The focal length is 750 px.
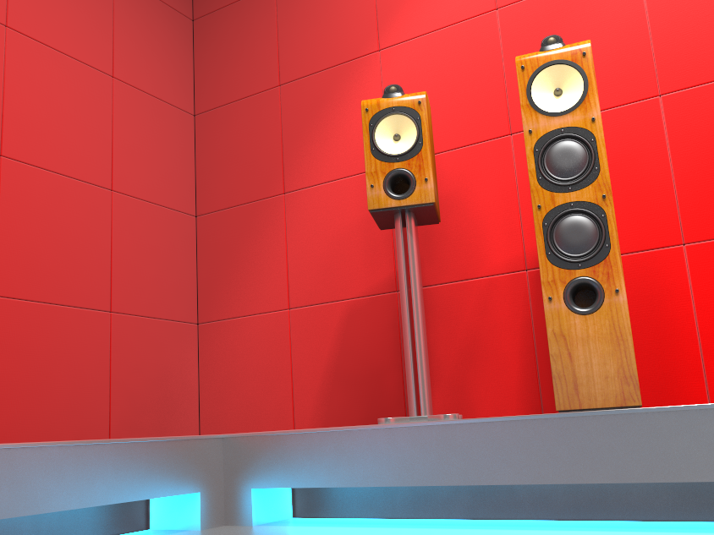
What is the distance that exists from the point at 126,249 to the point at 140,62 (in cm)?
87

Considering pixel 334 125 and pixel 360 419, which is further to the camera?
pixel 334 125

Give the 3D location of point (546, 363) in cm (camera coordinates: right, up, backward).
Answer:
(63, -32, -251)

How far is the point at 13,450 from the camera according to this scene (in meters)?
1.58

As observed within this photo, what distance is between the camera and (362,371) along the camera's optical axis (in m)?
2.86

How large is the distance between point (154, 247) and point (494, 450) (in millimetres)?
1914

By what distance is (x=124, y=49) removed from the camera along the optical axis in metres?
3.21

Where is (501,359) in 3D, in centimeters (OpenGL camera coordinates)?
(50, -32, -259)

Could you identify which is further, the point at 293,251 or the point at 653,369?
the point at 293,251

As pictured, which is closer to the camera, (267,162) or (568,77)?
(568,77)

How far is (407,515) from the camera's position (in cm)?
205

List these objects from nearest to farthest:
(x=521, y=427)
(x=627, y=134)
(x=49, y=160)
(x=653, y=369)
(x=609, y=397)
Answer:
(x=521, y=427) → (x=609, y=397) → (x=653, y=369) → (x=627, y=134) → (x=49, y=160)

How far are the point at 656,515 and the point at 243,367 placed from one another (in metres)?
1.84

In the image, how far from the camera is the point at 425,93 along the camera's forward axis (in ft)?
7.63

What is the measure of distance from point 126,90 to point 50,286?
0.97 m

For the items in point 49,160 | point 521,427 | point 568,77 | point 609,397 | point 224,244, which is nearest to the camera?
point 521,427

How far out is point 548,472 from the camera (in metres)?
1.68

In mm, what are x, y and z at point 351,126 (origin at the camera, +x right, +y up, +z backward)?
(-23, 577, -3069)

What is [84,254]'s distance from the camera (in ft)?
9.29

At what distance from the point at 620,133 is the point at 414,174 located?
0.76 m

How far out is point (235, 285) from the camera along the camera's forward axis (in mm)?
3247

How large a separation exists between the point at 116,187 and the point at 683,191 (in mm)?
2107

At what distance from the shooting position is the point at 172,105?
3.42 m
